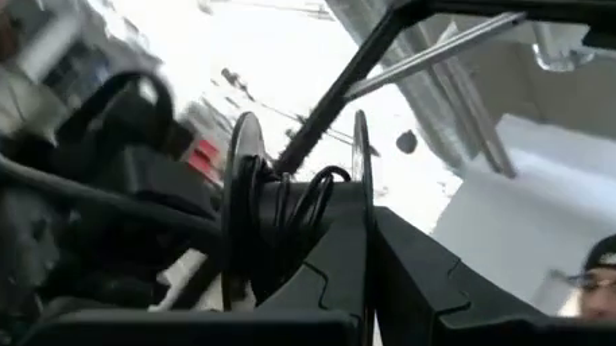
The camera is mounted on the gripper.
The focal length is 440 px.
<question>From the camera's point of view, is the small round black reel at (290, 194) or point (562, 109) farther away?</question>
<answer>Point (562, 109) is deeper.</answer>
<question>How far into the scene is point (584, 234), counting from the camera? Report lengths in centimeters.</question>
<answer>About 294.7 cm from the camera.</answer>
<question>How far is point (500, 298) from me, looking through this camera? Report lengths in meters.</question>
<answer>I'd say 0.062 m.</answer>
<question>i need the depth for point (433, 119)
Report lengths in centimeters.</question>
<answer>I'd say 357.4 cm.</answer>
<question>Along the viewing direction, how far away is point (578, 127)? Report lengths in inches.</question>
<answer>The camera is 125.0 in from point (578, 127).</answer>
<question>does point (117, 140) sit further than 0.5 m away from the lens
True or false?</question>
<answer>False.</answer>
